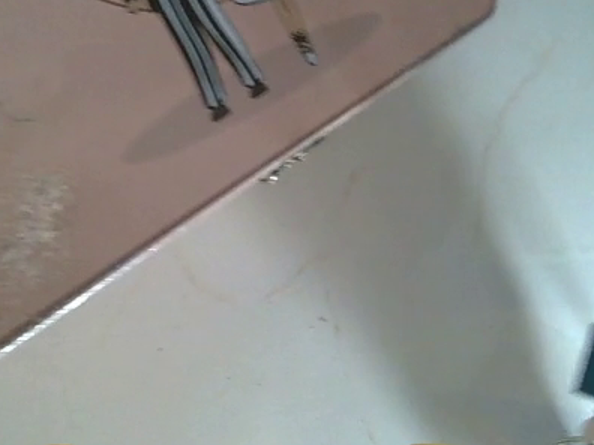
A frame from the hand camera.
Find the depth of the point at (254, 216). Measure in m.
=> 0.262 m
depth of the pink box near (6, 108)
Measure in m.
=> 0.120 m
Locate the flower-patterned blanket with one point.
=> Not in view
